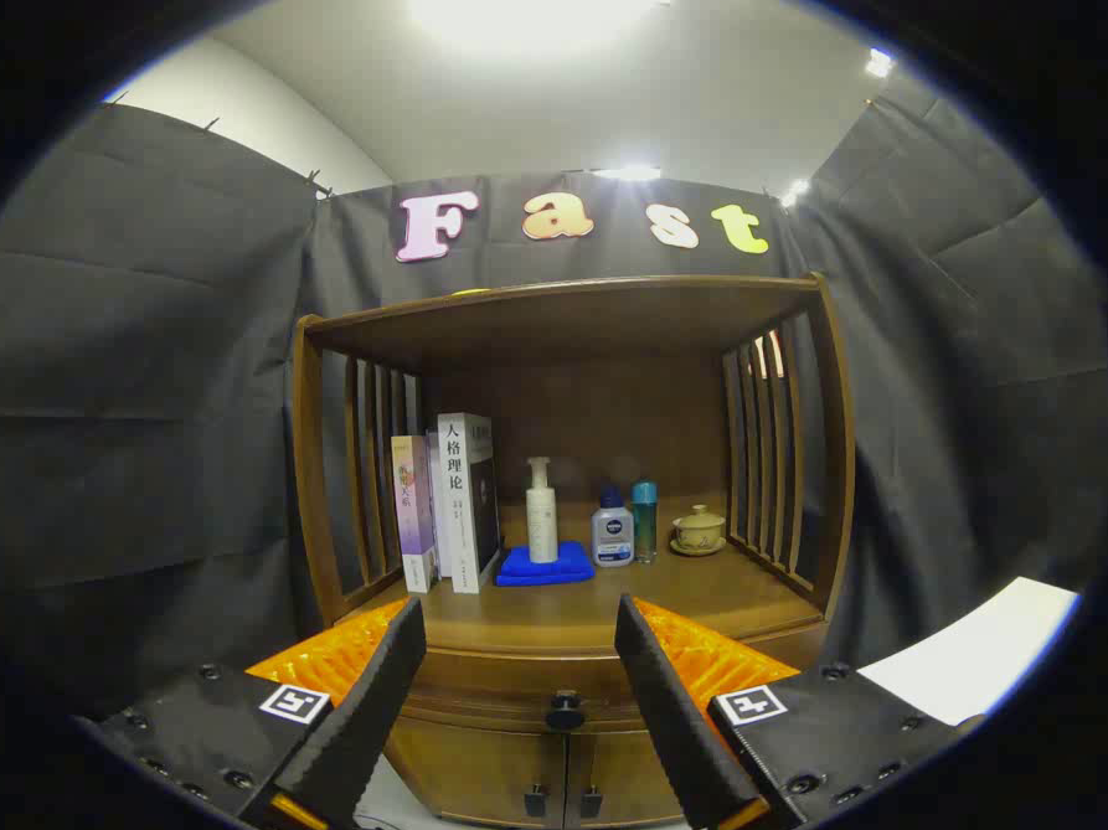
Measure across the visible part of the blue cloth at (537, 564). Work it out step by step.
Actual size ≈ 12.2 cm
Edge pixels: (500, 568), (588, 560)
Size in the image = √((588 - 500)² + (568 - 560)²) = 88 px
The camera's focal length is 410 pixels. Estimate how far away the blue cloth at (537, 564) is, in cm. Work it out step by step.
Distance from the camera = focal length × actual size / size in the image = 410 × 12.2 / 88 = 56.8 cm
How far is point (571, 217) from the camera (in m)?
1.03
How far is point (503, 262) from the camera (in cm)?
105.2
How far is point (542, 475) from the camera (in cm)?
60.4
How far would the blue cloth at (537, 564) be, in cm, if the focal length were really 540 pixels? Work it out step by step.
Distance from the camera = focal length × actual size / size in the image = 540 × 12.2 / 88 = 74.9 cm
